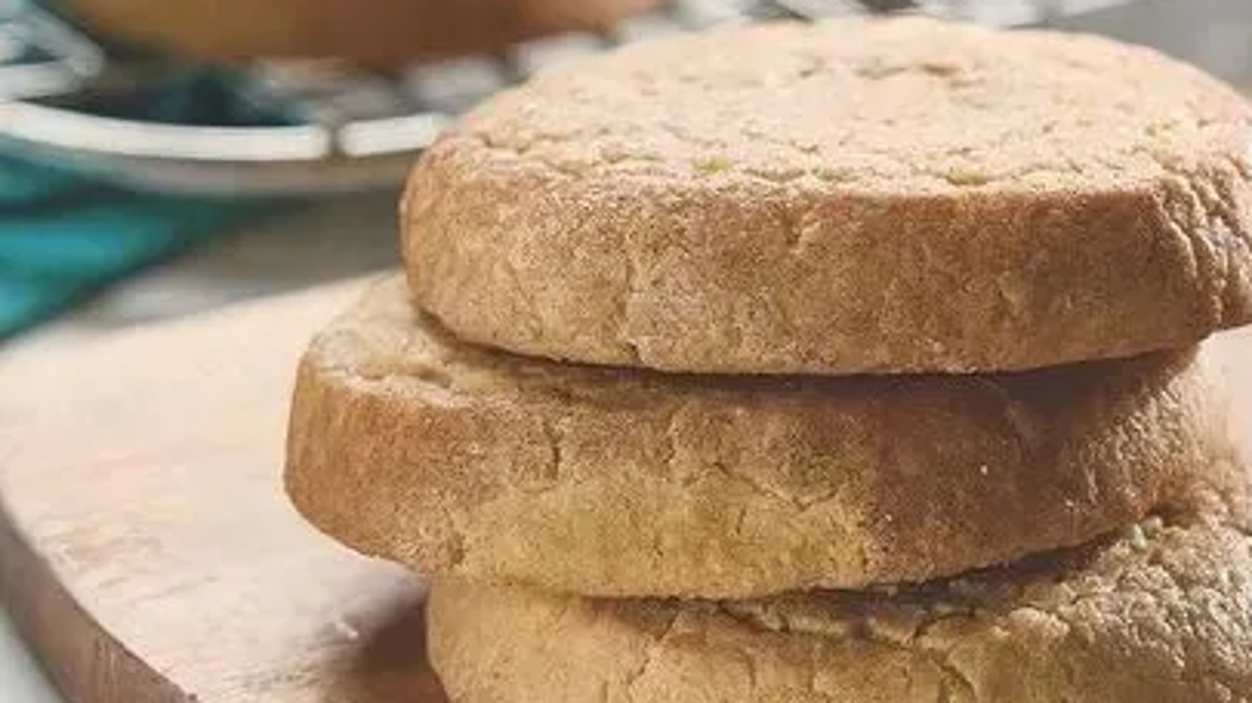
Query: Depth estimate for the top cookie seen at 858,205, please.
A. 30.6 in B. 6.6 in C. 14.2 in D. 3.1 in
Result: C
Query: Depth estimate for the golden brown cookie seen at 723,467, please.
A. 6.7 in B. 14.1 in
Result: B
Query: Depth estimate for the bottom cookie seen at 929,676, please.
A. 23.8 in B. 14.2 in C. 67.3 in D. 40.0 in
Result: B
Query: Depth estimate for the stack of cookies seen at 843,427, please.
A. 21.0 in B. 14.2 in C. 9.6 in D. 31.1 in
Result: B
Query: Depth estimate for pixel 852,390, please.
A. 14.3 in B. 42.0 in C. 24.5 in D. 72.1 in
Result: A
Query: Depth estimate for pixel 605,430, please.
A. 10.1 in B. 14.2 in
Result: B
